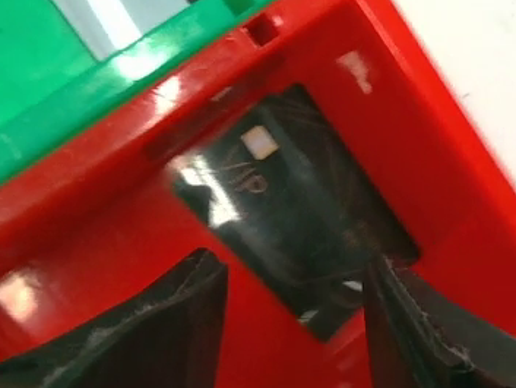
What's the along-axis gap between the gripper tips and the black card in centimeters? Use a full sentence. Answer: The approach-axis offset between the TCP and the black card is 6.0 cm.
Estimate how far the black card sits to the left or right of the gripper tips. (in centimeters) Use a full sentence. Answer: Measured left/right from the fingertips, the black card sits 0.7 cm to the left.
